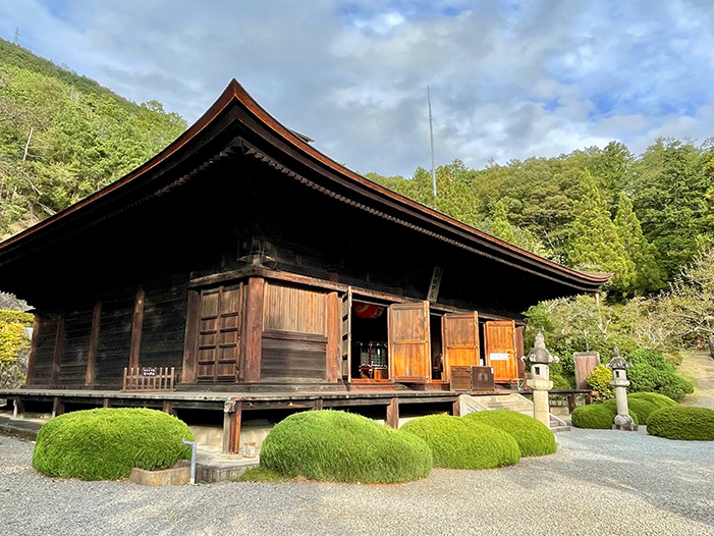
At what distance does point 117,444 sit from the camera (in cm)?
512

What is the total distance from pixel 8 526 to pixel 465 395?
8.02 meters

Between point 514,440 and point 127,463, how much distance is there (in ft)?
15.9

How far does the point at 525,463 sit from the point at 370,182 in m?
4.38

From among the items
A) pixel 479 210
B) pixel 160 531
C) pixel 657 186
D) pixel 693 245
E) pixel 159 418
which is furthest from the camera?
pixel 479 210

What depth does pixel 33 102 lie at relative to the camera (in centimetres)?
3366

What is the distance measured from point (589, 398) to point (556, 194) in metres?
26.2

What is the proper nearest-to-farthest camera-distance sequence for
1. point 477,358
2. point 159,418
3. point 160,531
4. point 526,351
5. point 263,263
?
point 160,531 → point 159,418 → point 263,263 → point 477,358 → point 526,351

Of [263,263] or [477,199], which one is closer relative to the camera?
[263,263]

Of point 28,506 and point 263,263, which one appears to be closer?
point 28,506

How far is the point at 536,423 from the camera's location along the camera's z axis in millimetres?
8011

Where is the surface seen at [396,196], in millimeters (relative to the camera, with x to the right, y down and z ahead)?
(595, -1080, 7804)

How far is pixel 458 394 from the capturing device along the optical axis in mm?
10091

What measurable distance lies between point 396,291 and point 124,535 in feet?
24.3

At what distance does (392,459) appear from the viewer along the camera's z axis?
5425 mm

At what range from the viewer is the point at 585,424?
1255 centimetres

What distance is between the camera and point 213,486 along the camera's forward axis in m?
4.95

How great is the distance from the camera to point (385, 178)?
1773 inches

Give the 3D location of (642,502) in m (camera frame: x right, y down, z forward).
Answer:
(2.65, 2.18, 4.92)

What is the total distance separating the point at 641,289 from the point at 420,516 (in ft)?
99.3

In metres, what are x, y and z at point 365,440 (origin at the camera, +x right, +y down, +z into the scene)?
(0.08, 1.80, 5.48)

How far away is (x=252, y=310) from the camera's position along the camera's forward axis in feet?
24.8

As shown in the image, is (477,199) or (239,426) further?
(477,199)
